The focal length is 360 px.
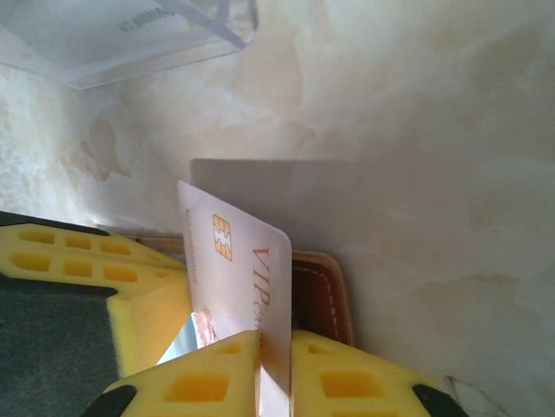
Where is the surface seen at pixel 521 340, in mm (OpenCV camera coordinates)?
(45, 24, 65)

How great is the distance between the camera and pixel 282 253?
0.075 meters

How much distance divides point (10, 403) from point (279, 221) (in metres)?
0.082

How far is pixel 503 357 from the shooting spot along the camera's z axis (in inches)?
2.69

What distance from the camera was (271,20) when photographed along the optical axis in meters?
0.079

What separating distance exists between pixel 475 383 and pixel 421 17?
0.072m

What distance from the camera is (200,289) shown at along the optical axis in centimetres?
11.6

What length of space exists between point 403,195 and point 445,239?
0.038 feet

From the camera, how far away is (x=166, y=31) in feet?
0.302

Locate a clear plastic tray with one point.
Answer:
(119,28)

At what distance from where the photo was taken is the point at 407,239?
0.243 ft

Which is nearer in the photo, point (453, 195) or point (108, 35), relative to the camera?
point (453, 195)

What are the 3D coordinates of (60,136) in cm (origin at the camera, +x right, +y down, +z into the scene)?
(-11.4, -3.8, 18.4)

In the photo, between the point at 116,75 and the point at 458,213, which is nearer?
the point at 458,213

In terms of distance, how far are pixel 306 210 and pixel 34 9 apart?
0.293 feet

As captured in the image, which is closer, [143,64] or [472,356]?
[472,356]

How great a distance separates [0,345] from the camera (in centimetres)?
8.2

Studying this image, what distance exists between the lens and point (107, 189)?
0.166m
